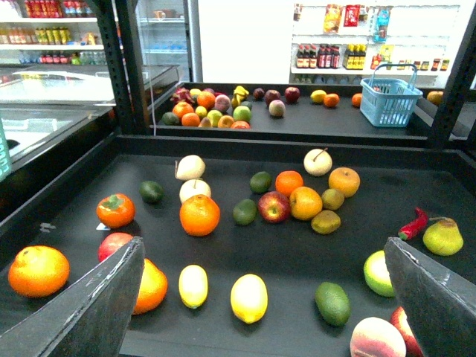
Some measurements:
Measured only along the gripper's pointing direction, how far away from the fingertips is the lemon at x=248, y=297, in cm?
26.7 centimetres

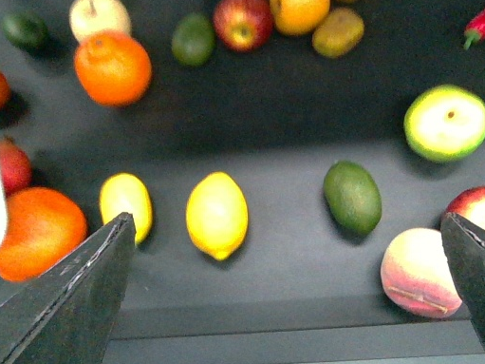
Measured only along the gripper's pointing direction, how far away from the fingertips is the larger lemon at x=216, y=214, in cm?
22.2 centimetres

